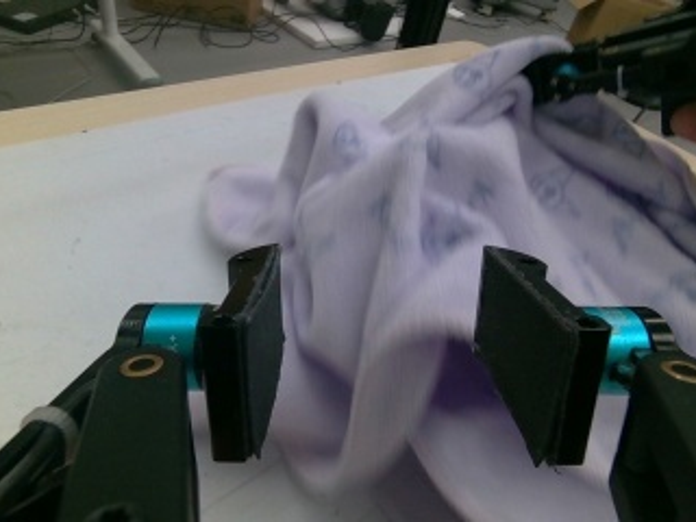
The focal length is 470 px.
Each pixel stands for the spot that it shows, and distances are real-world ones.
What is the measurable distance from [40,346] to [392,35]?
2.355 meters

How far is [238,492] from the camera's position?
0.506 ft

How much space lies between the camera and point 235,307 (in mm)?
75

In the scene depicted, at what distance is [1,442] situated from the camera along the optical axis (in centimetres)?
15.0

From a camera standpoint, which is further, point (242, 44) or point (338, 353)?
point (242, 44)

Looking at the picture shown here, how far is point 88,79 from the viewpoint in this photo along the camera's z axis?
1.508m

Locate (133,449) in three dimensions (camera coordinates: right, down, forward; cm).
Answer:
(-2.4, 2.1, 5.2)

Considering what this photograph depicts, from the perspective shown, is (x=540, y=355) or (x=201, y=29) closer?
(x=540, y=355)

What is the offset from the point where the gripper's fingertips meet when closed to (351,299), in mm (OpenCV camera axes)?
(-6, 6, 37)

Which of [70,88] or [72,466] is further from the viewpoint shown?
[70,88]

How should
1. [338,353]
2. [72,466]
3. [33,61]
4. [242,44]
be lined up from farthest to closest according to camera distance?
1. [242,44]
2. [33,61]
3. [338,353]
4. [72,466]

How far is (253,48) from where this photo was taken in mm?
1898

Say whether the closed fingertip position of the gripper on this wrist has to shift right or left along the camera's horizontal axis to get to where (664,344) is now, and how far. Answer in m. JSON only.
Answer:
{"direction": "right", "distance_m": 0.044}

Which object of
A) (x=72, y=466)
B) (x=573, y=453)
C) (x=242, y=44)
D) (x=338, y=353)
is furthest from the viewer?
(x=242, y=44)

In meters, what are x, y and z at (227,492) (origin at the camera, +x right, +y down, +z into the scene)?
(-0.040, 0.076, 0.153)

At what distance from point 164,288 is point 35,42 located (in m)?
1.912

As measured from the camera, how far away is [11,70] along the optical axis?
57.40 inches

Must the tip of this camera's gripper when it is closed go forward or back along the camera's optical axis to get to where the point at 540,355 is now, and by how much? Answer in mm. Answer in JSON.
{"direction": "back", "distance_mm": 35}

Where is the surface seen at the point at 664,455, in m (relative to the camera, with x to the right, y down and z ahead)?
(0.039, 0.024, 0.059)

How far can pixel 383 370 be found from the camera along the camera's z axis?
0.117 m

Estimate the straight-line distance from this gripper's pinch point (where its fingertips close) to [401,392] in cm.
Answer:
2.8

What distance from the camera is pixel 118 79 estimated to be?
1.544m

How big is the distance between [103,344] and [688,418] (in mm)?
186

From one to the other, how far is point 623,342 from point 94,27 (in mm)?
2052

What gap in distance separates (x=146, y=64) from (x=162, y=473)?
1.754m

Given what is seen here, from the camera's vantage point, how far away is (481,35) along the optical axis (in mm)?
2587
